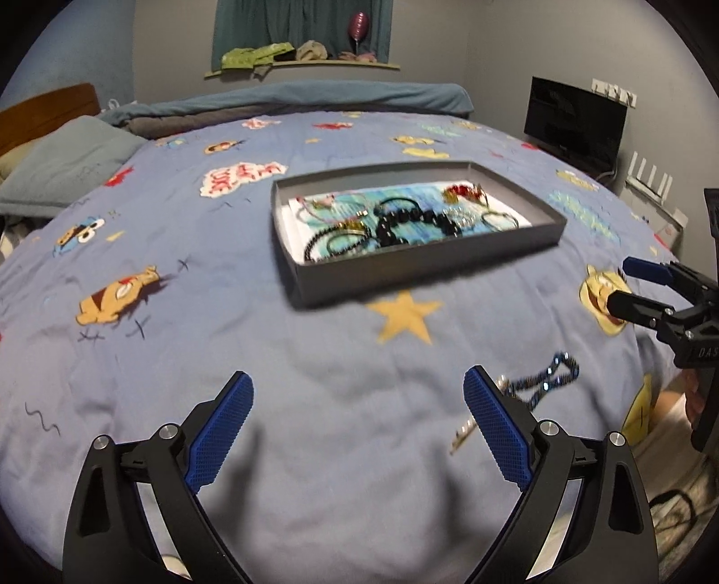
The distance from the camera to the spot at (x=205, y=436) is 2.5 in.
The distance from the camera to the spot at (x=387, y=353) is 6.7 in.
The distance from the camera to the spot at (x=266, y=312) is 7.3 in.
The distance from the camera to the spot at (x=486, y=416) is 3.3 in.
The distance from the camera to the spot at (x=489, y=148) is 24.6 in.
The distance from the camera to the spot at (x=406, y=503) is 4.3 in.
